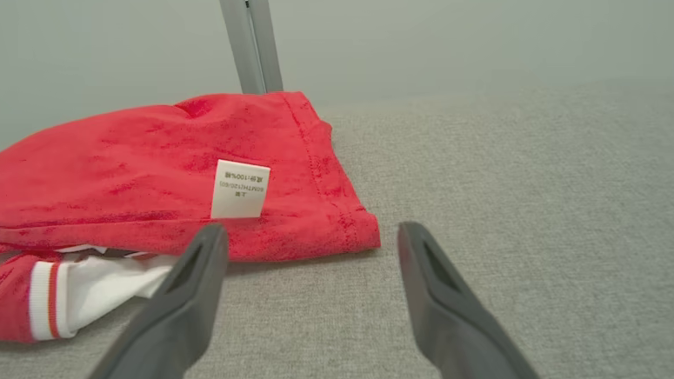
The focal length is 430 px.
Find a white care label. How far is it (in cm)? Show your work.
Location: (240, 179)
Opposite edges: (214, 188), (265, 197)
Apparent size = √((265 − 214)² + (197 − 188)²) = 52 px
Real size ≈ 2.5 cm
Depth = focal length × real size ÷ apparent size = 430 × 2.5 ÷ 52 = 20.7 cm
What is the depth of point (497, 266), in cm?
21.8
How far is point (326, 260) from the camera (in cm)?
23.5
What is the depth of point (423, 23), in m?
0.661
